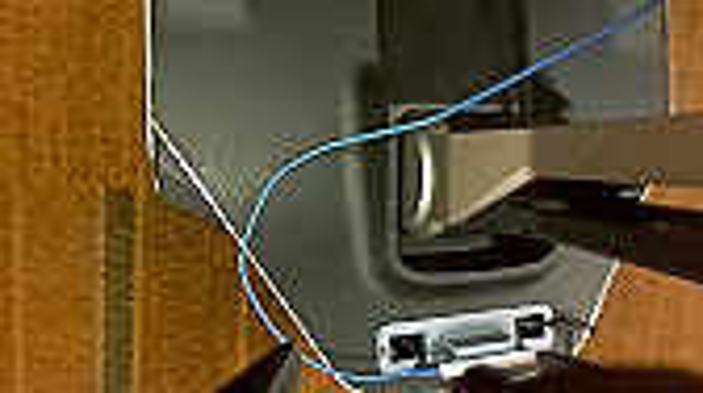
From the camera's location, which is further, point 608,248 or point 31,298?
point 31,298

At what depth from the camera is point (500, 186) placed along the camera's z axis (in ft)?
0.86

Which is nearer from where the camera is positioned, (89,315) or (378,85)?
(378,85)

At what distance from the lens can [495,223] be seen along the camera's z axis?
283mm

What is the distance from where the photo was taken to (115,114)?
0.61 meters

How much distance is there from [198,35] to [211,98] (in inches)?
2.36

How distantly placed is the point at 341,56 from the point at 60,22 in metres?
0.49

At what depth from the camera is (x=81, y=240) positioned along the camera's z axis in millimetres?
621

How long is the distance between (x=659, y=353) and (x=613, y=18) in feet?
3.05

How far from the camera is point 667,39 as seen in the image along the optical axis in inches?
20.05

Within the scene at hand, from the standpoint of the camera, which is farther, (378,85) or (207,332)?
(207,332)

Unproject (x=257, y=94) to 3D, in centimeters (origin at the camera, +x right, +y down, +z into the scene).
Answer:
(-9.2, -10.0, 37.0)

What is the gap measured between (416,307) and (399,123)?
199mm

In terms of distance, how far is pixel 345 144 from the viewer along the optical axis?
35.5 cm

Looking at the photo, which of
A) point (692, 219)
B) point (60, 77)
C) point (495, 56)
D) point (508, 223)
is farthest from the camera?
point (60, 77)

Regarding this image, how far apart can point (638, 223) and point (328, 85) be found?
28.2 centimetres

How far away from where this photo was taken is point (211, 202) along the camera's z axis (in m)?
0.36

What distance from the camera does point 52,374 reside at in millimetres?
635

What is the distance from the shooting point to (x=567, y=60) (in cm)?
48.1

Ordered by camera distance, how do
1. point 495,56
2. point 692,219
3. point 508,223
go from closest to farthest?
point 692,219
point 508,223
point 495,56

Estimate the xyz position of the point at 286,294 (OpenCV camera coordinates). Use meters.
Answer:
(-0.064, 0.097, 0.376)

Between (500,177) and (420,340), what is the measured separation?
0.23m

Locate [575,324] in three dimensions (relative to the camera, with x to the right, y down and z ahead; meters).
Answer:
(0.273, 0.156, 0.463)
